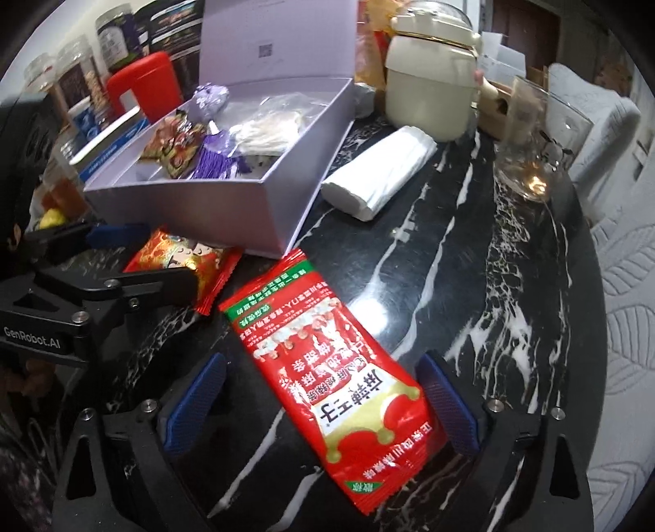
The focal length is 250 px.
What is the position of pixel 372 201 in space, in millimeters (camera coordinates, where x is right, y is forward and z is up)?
(33, 157, 51)

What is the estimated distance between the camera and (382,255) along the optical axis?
0.501 feet

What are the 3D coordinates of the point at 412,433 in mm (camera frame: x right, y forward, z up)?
(39, 90, -67)

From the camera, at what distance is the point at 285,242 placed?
0.152 metres

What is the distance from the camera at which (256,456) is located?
9.6cm

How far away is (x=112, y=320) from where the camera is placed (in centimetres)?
6.9

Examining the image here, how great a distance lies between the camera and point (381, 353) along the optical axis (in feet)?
0.365

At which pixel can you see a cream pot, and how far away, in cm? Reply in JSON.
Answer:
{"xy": [430, 78], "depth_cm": 16.1}

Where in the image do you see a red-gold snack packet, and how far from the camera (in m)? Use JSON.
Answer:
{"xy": [184, 258], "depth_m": 0.128}

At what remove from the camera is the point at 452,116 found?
19.0cm

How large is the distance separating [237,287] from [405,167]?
0.498 feet

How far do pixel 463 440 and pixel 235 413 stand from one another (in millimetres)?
103

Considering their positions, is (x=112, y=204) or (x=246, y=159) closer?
(x=112, y=204)

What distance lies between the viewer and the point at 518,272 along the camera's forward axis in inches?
5.41

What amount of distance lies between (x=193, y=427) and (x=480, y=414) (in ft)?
0.332

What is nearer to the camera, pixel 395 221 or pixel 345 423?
pixel 345 423

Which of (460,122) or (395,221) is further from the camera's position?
(460,122)

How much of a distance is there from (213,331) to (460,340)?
13.8 centimetres

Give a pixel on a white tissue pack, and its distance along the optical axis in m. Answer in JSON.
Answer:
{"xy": [377, 172], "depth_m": 0.167}

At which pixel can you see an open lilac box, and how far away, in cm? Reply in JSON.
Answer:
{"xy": [180, 192], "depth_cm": 12.6}

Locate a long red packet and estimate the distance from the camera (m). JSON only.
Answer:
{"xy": [340, 389], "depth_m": 0.103}

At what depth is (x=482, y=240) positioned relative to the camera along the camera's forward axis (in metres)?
0.154
